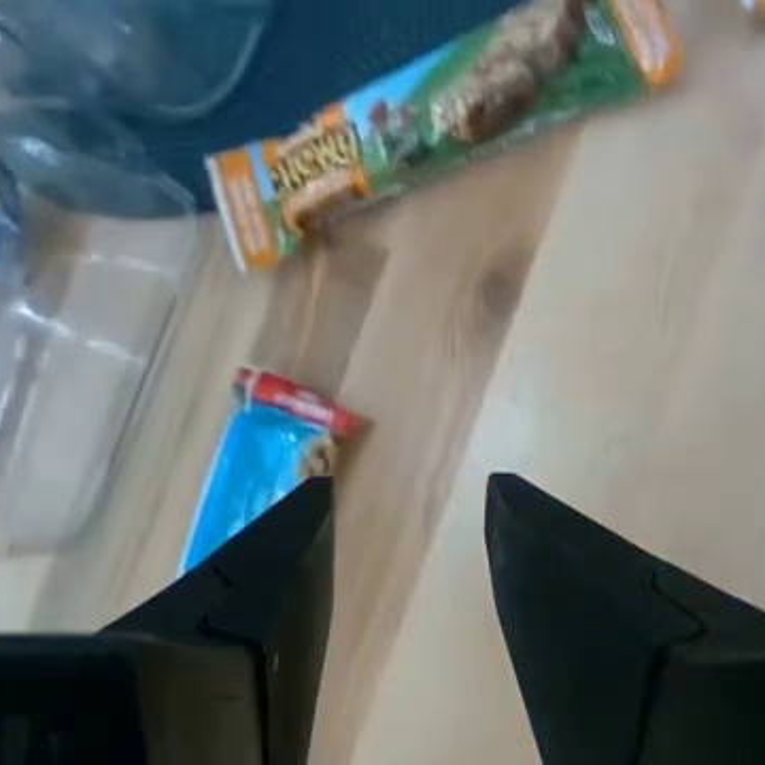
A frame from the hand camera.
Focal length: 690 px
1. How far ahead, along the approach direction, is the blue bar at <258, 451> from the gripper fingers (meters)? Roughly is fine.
I'd say 0.08 m.
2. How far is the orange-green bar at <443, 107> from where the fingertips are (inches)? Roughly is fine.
5 in.
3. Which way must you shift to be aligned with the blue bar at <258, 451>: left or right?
Should be left.
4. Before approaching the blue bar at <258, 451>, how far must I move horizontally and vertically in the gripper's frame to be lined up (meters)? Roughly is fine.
It's 0.04 m to the left and 0.03 m down.
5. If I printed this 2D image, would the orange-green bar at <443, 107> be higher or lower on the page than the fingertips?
The orange-green bar at <443, 107> is higher in the 2D image.
